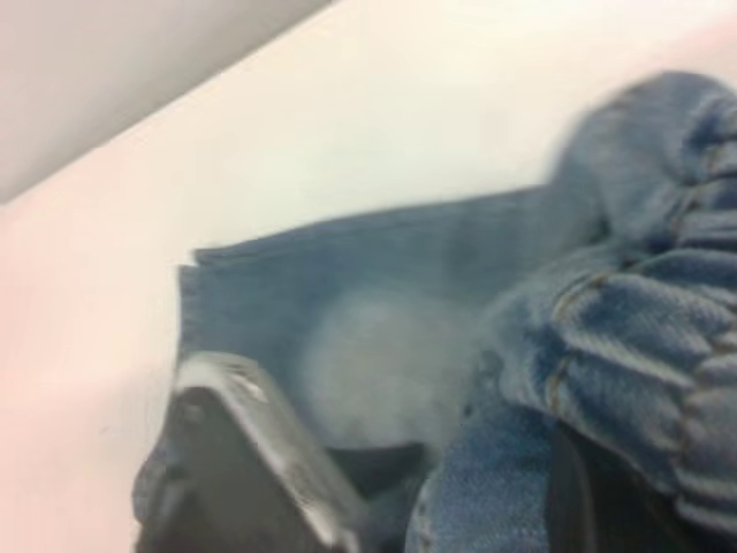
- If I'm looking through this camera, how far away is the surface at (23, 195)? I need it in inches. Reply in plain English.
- The image puts the surface at (23, 195) at a depth of 28.8 in.
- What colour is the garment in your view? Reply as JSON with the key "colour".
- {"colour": "blue"}
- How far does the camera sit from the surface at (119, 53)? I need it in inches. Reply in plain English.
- The scene depth at the surface at (119, 53) is 23.0 in.
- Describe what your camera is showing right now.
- A piece of blue denim clothing with a gathered section lies on a pale surface, with part of a dark and silvery gripper in front of it.
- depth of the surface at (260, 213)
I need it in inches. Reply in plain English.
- The scene depth at the surface at (260, 213) is 18.5 in.
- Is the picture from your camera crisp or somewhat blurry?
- The picture is somewhat blurry.
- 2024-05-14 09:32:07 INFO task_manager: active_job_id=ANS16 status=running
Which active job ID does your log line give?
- The active job ID is ANS16.
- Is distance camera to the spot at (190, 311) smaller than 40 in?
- yes
